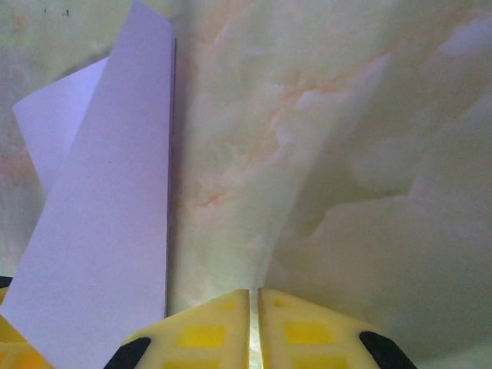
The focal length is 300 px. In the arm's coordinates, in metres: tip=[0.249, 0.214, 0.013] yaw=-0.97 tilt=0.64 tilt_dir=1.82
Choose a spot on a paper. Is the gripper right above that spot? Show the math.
Paper: pixel (88, 286)
Where the gripper would land: (257, 298)
Offset right in the picture ~ -0.055 m
Offset up in the picture ~ -0.001 m
Picture right, in the arm's axes = (cos(yaw), sin(yaw)) = (cos(-0.97), sin(-0.97)) = (0.565, -0.825)
Picture up, in the arm's axes = (-sin(yaw), cos(yaw)) = (0.825, 0.565)
Move = offset right * picture right + offset up * picture up = -0.055 * (0.565, -0.825) + (-0.001) * (0.825, 0.565) = (-0.032, 0.045) m
New position = tip + move = (0.249, 0.214) + (-0.032, 0.045) = (0.217, 0.259) m
Distance to move = sqrt((-0.032)**2 + 0.045**2) = 0.055 m
Lined up (within 0.02 m)? 0.055 >= 0.02, so no
